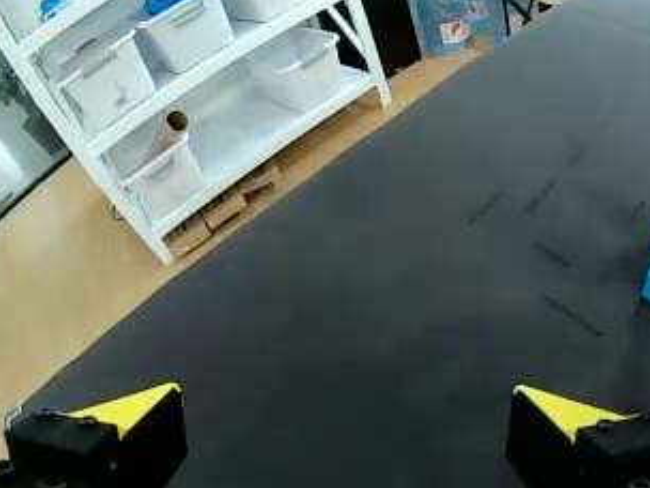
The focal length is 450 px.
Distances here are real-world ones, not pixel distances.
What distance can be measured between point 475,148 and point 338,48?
5.353 feet

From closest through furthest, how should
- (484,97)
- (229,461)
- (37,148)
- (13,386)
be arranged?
(229,461)
(484,97)
(13,386)
(37,148)

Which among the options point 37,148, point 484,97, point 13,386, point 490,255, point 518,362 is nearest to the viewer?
point 518,362

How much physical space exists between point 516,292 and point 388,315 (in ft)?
0.335

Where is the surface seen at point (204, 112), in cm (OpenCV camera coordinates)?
(-53.5, -57.4, 187.5)

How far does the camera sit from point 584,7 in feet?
1.908

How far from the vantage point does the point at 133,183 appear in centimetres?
144.3

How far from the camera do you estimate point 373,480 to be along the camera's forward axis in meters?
0.268

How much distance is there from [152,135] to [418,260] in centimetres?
138.7

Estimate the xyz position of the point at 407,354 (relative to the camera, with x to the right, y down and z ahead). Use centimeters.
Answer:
(6.0, 8.1, 32.1)

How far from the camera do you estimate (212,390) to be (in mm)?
355

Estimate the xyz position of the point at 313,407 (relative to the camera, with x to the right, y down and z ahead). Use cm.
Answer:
(-0.9, 12.1, 31.8)

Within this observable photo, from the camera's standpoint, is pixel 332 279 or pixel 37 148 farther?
pixel 37 148

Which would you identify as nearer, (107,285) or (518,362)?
(518,362)

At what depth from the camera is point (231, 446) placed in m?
0.316

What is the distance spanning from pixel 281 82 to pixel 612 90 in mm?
1408

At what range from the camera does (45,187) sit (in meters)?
2.616

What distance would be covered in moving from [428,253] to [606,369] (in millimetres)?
176

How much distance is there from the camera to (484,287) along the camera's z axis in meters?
0.334

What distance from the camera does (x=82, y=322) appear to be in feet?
5.302

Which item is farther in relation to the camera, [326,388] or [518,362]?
[326,388]

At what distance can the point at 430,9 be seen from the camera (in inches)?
75.07

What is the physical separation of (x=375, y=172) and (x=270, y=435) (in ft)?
0.924
